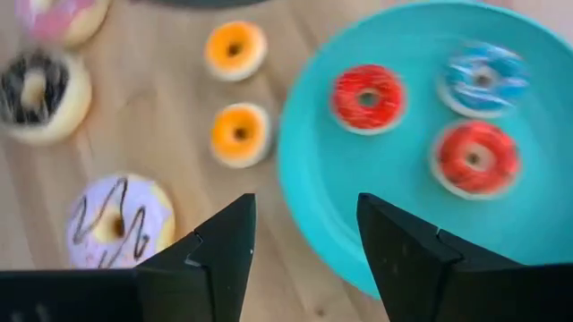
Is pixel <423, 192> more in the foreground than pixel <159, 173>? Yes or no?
yes
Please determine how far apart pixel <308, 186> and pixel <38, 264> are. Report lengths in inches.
9 inches
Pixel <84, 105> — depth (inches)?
Around 10 inches.
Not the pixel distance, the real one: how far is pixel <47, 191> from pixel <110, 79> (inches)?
Looks like 4 inches.
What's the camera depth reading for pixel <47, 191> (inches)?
The depth is 10 inches.
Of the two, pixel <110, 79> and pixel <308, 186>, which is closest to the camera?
Pixel <308, 186> is closest.
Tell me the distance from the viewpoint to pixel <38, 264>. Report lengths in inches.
Pixel <38, 264> sits about 10 inches away.
